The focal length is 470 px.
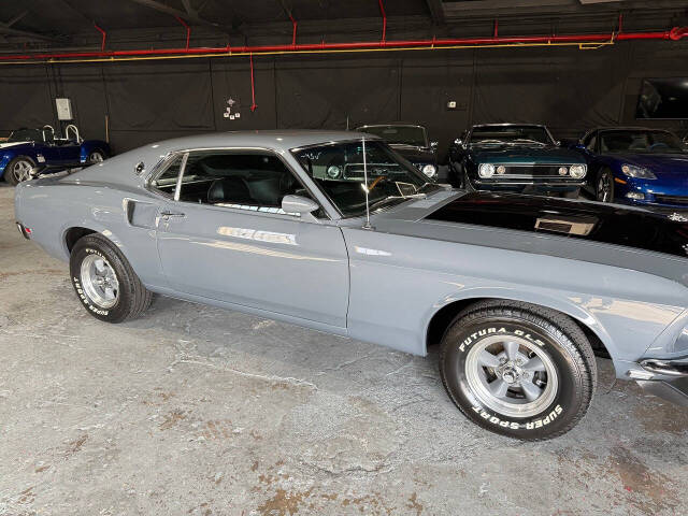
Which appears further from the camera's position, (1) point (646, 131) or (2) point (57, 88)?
(2) point (57, 88)

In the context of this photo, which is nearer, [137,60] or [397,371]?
[397,371]

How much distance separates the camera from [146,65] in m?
14.2

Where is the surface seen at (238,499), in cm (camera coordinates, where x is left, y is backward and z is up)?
(43, -195, -99)

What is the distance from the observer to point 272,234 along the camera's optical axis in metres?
2.66

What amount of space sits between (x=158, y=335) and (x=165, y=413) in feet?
3.28

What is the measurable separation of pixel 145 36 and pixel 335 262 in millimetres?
14500

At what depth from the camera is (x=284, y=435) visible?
2.33m

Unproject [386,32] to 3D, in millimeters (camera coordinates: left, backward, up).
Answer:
(-1073, -12000, 5692)

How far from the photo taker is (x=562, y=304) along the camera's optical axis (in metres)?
2.02

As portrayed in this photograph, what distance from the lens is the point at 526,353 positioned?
2.27 m

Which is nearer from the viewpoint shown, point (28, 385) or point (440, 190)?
point (28, 385)

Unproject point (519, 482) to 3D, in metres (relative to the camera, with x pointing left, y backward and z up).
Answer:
(-0.75, -2.02, -0.95)

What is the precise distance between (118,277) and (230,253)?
3.66 feet

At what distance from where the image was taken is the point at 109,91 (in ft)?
48.6

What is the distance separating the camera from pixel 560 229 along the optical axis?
7.99 ft

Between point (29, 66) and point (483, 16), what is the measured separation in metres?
14.2

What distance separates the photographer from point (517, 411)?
7.49ft

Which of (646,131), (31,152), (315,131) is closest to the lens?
(315,131)

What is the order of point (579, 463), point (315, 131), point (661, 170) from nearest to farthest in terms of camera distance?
1. point (579, 463)
2. point (315, 131)
3. point (661, 170)

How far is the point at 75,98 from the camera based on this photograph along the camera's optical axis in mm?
15250

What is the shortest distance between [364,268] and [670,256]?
1374 millimetres

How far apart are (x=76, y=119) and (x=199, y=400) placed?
1601 centimetres
